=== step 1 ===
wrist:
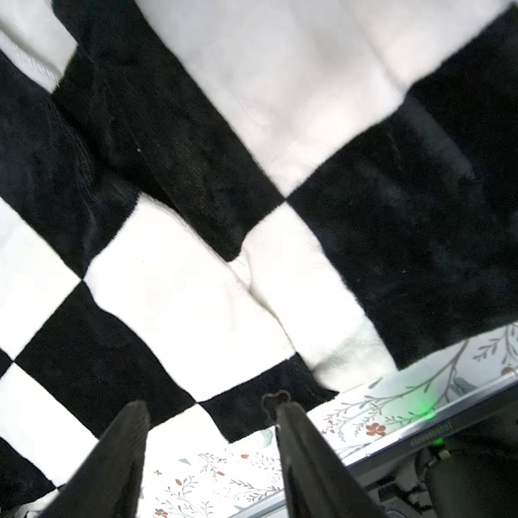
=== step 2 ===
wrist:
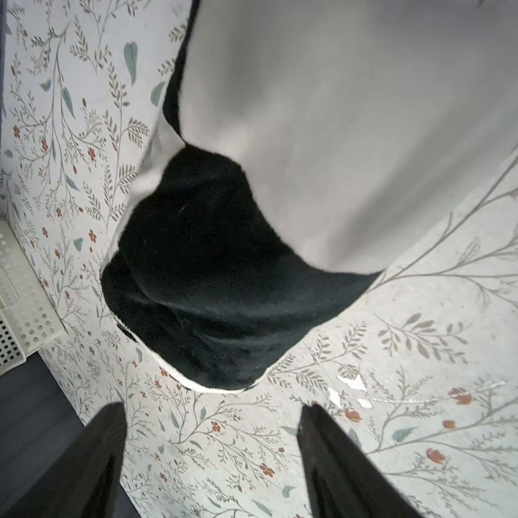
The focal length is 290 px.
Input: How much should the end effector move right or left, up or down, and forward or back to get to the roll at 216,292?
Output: 0.1 cm left, then 0.0 cm up, then 7.1 cm forward
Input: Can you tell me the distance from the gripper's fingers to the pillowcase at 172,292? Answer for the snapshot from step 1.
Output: 13.7 cm
